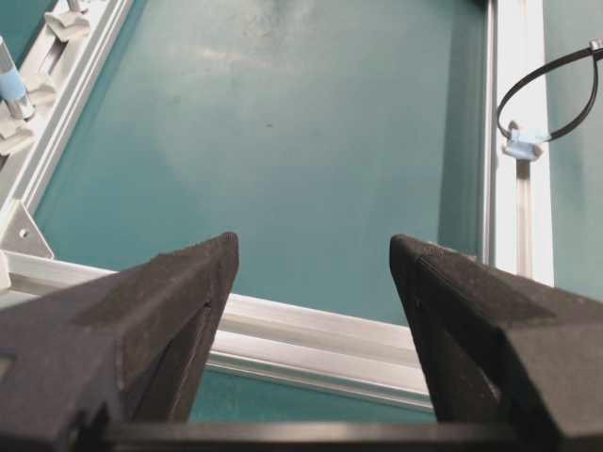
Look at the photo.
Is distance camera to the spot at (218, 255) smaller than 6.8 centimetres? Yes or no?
no

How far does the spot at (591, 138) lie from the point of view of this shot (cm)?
Approximately 37.6 centimetres.

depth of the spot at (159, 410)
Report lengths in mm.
It's 118 millimetres away.

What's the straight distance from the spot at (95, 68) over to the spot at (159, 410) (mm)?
Roughly 295 millimetres in a straight line.

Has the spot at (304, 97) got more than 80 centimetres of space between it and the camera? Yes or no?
no

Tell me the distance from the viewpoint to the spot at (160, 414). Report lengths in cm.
Estimated at 11.8 centimetres.

